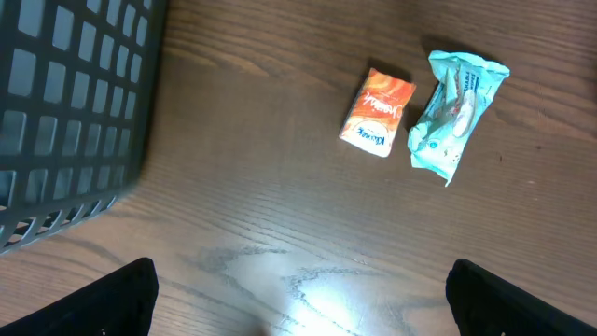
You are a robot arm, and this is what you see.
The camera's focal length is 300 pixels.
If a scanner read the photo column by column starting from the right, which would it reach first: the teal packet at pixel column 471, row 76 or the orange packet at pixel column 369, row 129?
the teal packet
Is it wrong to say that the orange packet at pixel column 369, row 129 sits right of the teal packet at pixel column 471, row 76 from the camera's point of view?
yes
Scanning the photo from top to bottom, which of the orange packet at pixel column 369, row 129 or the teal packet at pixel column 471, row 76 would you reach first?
the teal packet
